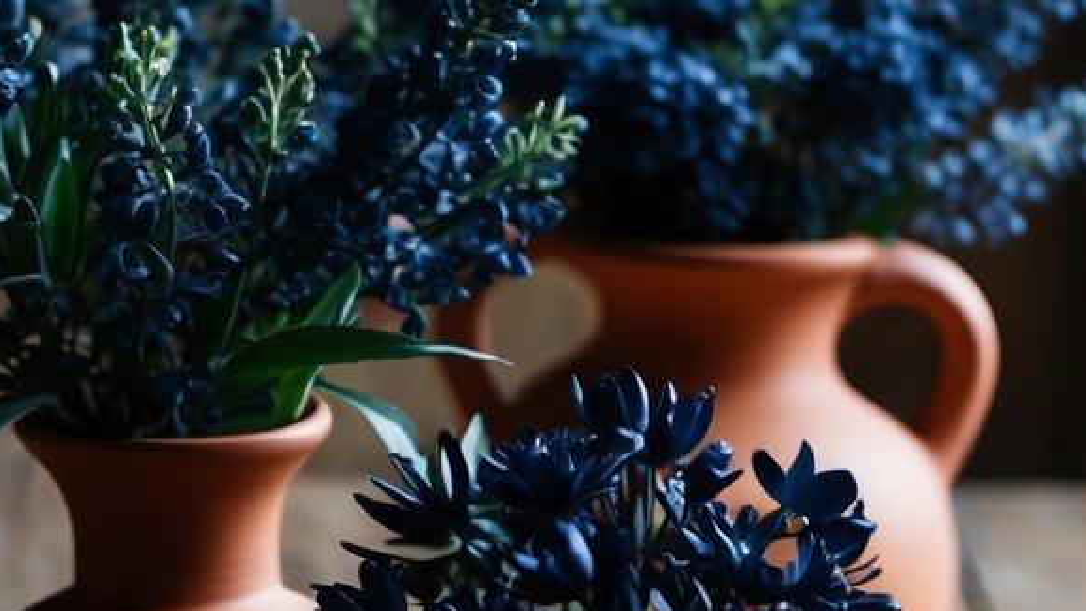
### Report the depth difference of the spot at 860,149 with respect to the floral arrangement near 138,131. [feet]
1.1 feet

### Report the depth difference of the spot at 890,534 with respect to the spot at 298,229. [feet]
0.7 feet

### i need the depth for the flared vase lip near 717,249
[feet]
5.2 feet

### What is the depth value of the spot at 444,240 (feet)?
4.6 feet

### how far away is the spot at 444,240 from the floral arrangement near 138,131
[feet]
0.5 feet

### how far between the flared vase lip near 717,249 and the spot at 890,534
[feet]
0.4 feet

### Compute the norm of the vector from the spot at 860,149 to the spot at 298,229. [feet]
1.1 feet

